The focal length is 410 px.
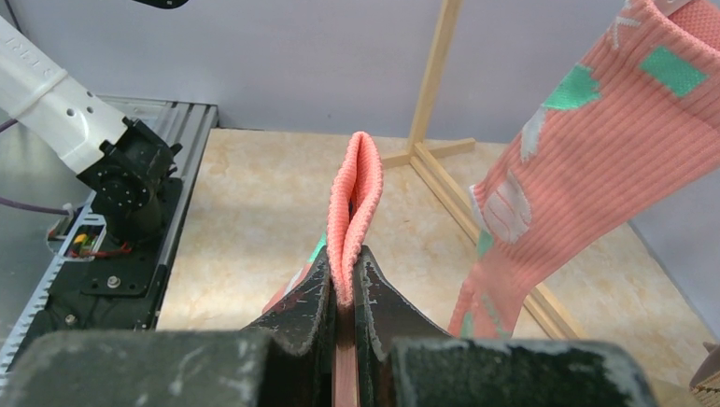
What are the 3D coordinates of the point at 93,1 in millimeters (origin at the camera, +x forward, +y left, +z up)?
(605, 406, 308)

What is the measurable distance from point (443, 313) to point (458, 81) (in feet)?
1.465

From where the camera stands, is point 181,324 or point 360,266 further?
point 181,324

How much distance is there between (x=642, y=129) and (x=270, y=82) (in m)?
0.640

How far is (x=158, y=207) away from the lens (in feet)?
1.645

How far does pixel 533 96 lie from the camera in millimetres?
785

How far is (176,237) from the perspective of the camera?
1.751ft

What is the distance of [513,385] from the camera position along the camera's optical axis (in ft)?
0.102

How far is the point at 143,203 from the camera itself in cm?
44.9

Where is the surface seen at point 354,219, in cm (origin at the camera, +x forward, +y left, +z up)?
(13.3, 0.2, -0.5)

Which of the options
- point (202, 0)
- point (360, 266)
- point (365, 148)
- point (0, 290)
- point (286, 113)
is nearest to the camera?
point (360, 266)

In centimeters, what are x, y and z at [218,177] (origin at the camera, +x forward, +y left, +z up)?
(62.2, 21.7, 4.0)

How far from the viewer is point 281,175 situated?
64.3 centimetres

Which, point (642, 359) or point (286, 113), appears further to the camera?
point (286, 113)

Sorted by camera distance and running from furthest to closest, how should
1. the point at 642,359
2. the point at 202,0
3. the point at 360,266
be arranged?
the point at 202,0
the point at 642,359
the point at 360,266

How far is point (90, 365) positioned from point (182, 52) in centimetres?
74.9

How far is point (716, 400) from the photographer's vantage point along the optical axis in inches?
9.07

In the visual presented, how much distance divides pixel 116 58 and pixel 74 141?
0.358 m

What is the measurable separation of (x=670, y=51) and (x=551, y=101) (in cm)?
7.1

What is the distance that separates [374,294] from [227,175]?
0.575m

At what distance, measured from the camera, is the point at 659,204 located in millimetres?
651

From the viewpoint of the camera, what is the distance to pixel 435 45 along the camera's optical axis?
557 millimetres

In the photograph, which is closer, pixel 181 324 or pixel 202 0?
pixel 181 324
